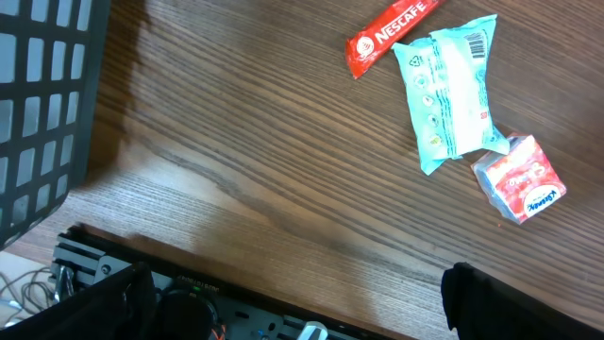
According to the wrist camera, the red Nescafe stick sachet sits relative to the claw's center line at 2.1 in up.
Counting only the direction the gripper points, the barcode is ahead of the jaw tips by 7.8 in.
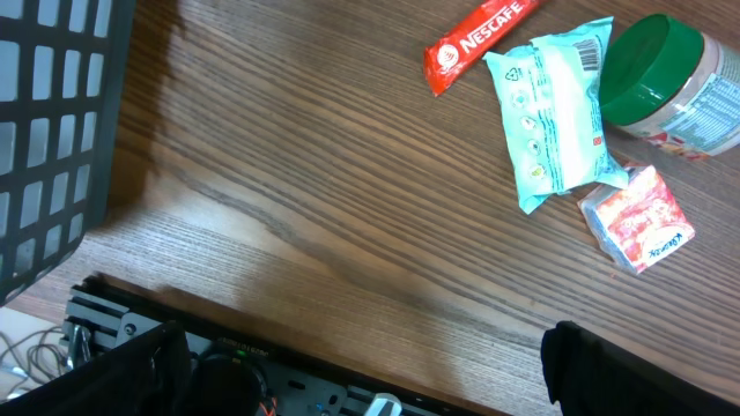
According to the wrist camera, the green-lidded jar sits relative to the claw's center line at 1.4 in up.
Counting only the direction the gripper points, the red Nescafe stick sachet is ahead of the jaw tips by 8.5 in.
